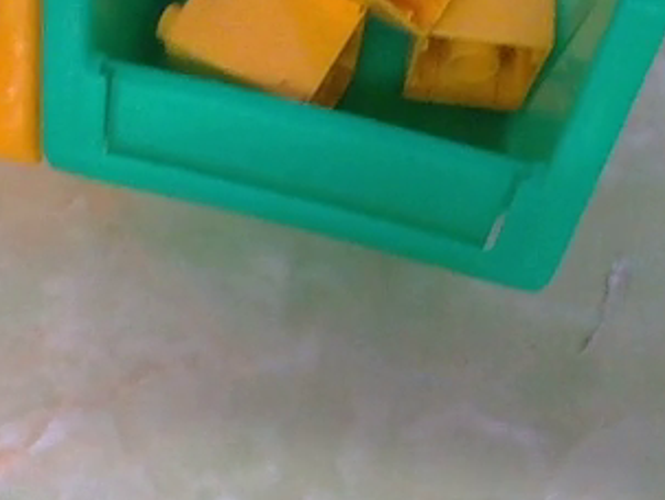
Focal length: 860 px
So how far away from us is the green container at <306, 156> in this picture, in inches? Looks like 7.5 inches.
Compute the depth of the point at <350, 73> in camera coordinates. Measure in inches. Somewhere near 9.1 inches.
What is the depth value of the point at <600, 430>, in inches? Roughly 8.4 inches from the viewpoint.
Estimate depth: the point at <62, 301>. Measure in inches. It's roughly 8.6 inches from the lens.
